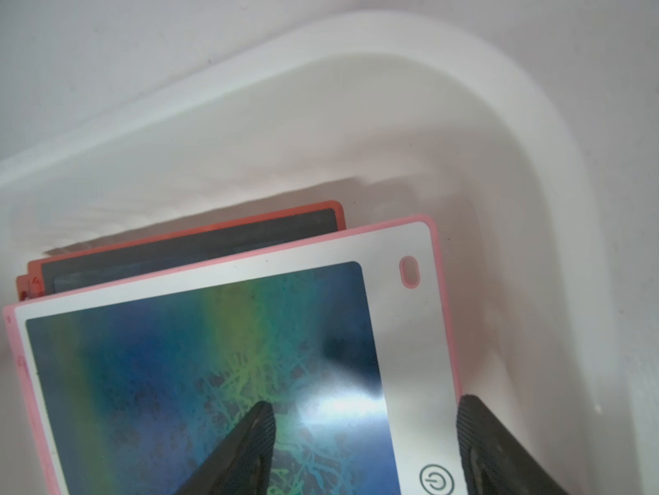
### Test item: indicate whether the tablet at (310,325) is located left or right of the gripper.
left

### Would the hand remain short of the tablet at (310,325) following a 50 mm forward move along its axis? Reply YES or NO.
NO

